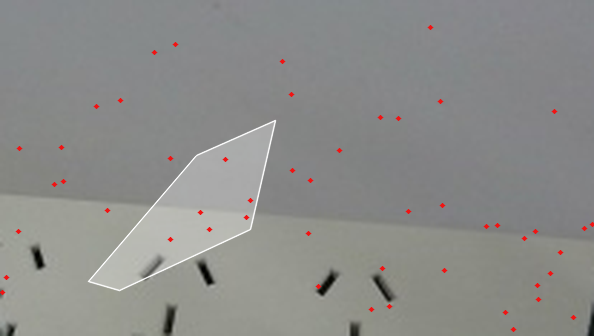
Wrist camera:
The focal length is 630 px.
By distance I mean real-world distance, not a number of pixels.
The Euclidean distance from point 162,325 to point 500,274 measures 8.3 centimeters.
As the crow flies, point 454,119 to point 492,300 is 8.9 centimeters.
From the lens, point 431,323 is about 14.6 centimeters away.
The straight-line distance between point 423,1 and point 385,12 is 1.8 centimeters.
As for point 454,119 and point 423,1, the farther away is point 423,1.
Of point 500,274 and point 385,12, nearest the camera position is point 500,274.
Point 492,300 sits 15.2 centimeters from the camera.
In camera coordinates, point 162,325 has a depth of 14.1 centimeters.
